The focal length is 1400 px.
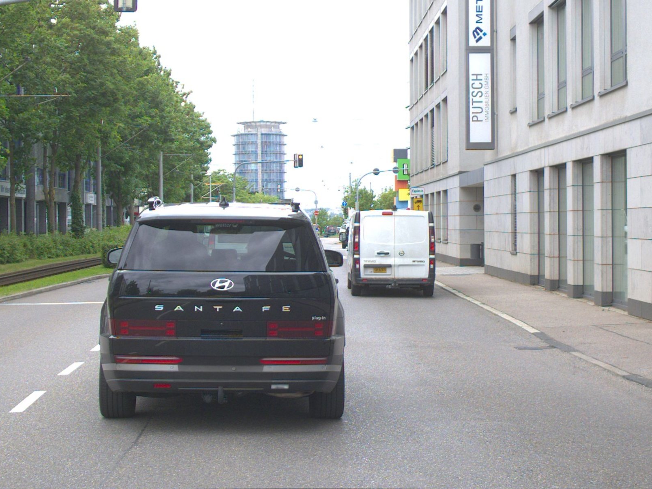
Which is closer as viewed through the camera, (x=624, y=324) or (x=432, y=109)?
(x=624, y=324)

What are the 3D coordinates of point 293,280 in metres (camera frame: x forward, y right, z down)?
(9.65, -0.23, 0.25)

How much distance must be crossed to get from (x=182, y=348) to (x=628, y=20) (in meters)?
17.9

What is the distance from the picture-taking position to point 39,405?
1200 centimetres

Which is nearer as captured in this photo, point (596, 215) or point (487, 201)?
point (596, 215)

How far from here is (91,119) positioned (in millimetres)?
64640

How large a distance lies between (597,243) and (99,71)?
42.3 metres

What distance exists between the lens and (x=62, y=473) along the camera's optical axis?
343 inches

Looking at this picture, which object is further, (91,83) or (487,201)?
(91,83)

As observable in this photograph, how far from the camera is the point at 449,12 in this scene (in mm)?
57341

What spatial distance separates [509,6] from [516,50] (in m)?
1.95

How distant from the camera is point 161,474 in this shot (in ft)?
28.3

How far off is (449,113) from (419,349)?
1582 inches

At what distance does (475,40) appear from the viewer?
48.9 metres

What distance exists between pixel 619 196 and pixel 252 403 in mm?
17225

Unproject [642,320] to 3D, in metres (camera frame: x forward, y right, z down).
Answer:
(22.65, 5.11, 1.22)

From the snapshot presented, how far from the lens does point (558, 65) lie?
31.2 meters

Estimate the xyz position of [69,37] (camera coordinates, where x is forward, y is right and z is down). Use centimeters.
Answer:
(5821, -1073, -861)

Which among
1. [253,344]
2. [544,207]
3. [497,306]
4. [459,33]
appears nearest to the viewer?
[253,344]

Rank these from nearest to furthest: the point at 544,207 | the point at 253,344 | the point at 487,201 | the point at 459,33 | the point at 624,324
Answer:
the point at 253,344
the point at 624,324
the point at 544,207
the point at 487,201
the point at 459,33

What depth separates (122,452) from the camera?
9476 millimetres

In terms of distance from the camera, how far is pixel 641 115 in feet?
76.7

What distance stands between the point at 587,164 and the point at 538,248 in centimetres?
635
